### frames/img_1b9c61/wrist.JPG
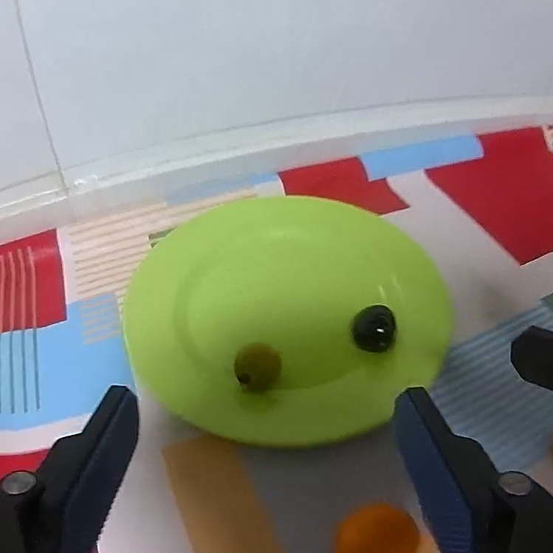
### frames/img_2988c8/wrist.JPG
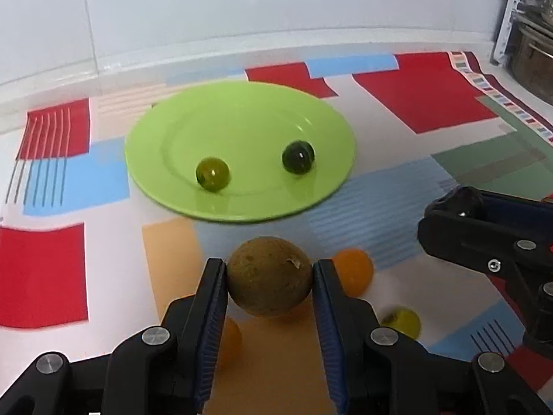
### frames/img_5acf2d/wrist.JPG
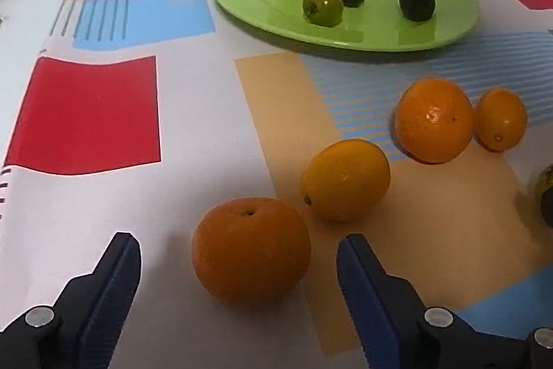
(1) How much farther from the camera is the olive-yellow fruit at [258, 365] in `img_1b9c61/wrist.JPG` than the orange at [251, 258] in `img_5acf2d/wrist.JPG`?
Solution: 13.0 cm
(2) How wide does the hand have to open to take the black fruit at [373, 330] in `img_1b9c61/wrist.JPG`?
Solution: 2.8 cm
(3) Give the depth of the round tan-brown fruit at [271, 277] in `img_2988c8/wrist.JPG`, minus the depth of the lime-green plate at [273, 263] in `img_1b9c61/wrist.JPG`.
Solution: -22.9 cm
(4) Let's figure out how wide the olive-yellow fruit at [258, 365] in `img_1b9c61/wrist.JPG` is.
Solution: 2.7 cm
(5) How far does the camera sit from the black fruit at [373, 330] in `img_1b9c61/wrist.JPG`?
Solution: 26.3 cm
